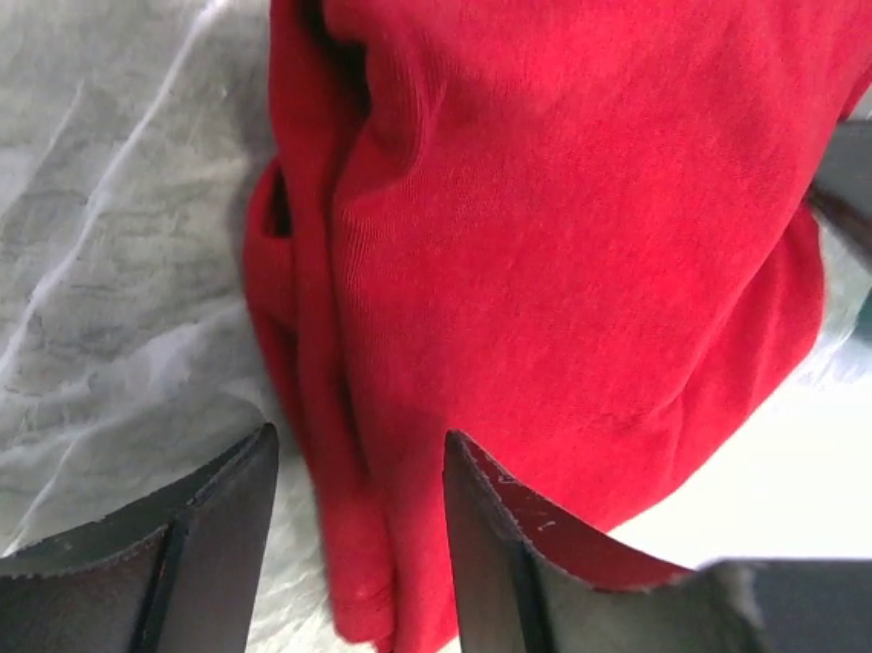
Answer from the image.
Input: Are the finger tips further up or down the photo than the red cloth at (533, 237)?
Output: down
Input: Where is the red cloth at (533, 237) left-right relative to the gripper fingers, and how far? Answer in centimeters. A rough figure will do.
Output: right by 4 centimeters
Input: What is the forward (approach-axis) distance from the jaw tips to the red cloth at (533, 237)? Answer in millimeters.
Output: approximately 40 millimeters
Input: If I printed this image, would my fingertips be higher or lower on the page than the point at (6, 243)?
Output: lower
